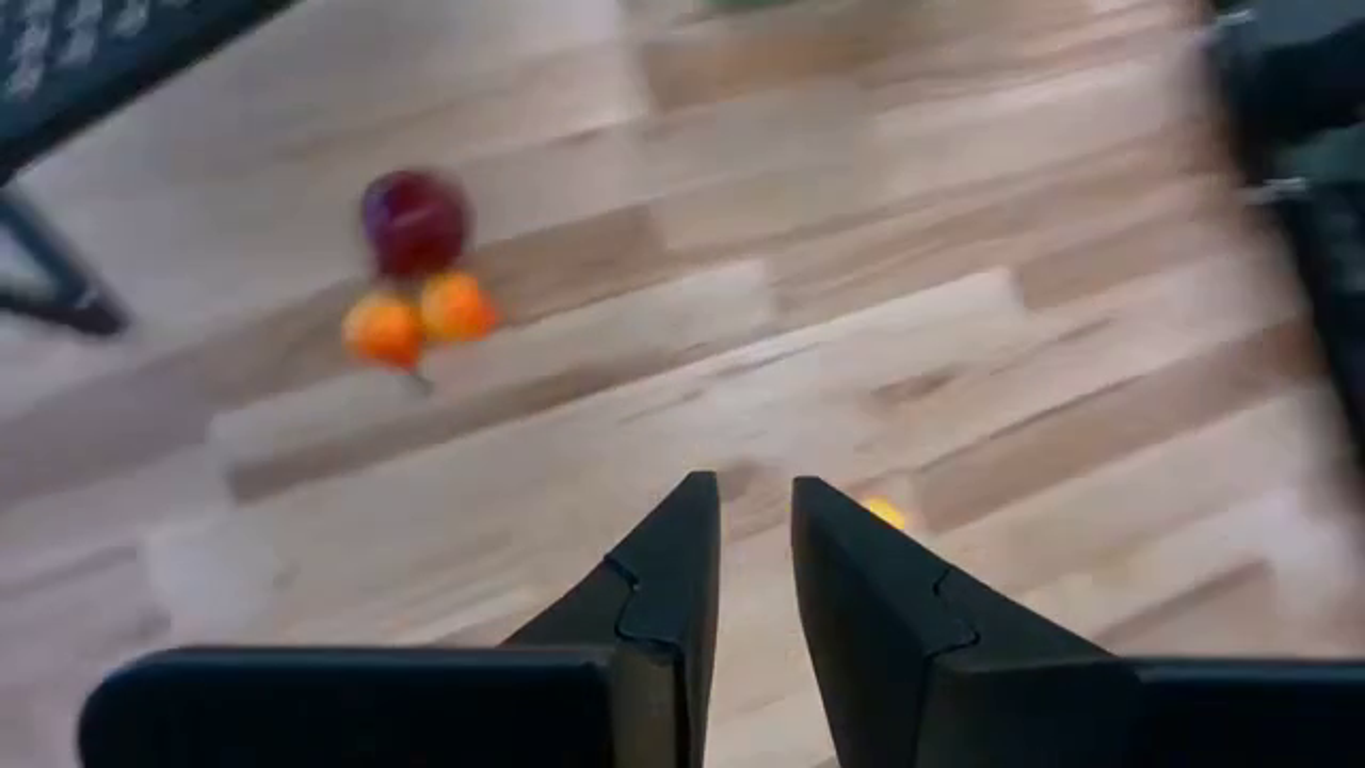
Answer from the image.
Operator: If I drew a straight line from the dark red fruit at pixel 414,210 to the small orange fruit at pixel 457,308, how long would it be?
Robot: ~0.047m
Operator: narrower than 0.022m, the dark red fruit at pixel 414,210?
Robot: no
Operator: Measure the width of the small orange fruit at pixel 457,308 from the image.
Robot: ~0.032m
